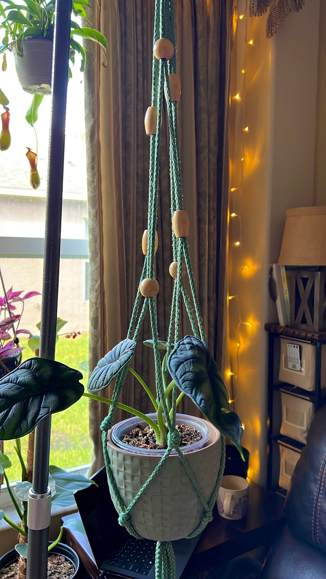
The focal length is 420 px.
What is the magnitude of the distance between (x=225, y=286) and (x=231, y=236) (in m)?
0.29

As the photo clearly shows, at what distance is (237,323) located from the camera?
210 centimetres

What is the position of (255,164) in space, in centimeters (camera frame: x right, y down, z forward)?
(43, -59, 195)

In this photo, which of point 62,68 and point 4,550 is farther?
point 4,550

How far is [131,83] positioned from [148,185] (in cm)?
40

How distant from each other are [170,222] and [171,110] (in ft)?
3.76

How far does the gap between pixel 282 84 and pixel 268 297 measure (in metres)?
0.96

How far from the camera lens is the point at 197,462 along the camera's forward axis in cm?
51

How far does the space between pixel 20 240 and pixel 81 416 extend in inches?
31.7

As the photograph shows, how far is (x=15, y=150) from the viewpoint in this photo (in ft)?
5.50

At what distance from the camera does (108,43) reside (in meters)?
1.59

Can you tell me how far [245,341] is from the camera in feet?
6.73

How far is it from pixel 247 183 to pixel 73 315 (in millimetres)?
1036

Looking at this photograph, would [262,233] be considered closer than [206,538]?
No

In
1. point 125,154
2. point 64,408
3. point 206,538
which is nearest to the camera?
point 64,408

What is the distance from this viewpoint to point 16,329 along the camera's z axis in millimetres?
1469

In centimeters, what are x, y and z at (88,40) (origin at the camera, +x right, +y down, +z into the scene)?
(-28, -94, 156)

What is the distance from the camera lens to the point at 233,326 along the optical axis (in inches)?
83.5

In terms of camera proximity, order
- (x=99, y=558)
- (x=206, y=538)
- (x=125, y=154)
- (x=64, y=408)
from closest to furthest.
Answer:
(x=64, y=408), (x=99, y=558), (x=206, y=538), (x=125, y=154)

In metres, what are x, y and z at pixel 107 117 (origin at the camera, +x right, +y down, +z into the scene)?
(-0.21, -0.66, 1.61)

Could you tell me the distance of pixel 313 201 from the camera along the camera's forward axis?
6.69 ft

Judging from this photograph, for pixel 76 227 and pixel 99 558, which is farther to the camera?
pixel 76 227

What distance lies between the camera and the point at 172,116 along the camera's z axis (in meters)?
0.59
